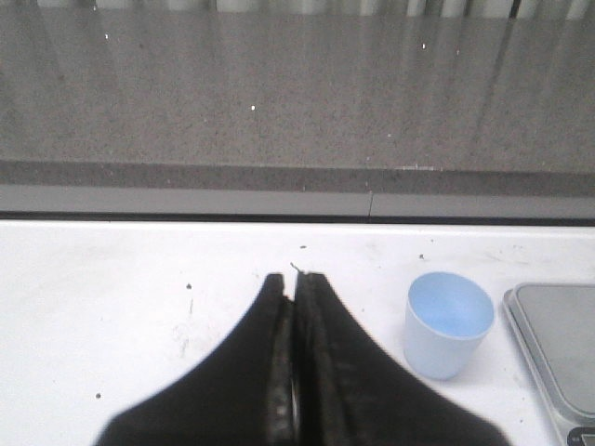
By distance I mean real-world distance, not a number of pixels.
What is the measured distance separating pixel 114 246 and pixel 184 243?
8.5cm

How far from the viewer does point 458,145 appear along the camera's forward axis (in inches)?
23.29

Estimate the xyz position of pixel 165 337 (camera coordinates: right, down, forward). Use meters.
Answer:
(-0.136, 0.138, 0.467)

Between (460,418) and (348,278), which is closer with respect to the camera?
(460,418)

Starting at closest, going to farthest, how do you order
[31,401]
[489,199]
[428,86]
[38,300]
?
[31,401]
[38,300]
[489,199]
[428,86]

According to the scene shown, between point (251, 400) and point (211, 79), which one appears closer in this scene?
point (251, 400)

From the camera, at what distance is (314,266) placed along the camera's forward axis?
1.799 feet

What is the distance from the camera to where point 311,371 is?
0.084 meters

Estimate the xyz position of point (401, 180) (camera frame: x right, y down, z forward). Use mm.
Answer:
(127, -27, 561)

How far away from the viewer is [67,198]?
589mm

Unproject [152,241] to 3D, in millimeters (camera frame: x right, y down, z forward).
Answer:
(-185, 49, 578)

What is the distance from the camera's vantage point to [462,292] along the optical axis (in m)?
0.435

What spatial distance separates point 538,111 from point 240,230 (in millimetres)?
466

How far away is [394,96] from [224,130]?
0.273m

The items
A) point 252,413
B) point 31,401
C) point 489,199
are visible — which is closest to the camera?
point 252,413

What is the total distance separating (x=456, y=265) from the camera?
1.817ft

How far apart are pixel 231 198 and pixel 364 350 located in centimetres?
51.5

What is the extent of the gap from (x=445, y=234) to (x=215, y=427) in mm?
577

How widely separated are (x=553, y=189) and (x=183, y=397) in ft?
1.972

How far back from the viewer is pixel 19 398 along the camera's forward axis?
41.3 cm

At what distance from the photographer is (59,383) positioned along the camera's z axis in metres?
0.425

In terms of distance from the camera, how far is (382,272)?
542mm

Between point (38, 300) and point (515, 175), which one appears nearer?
point (38, 300)
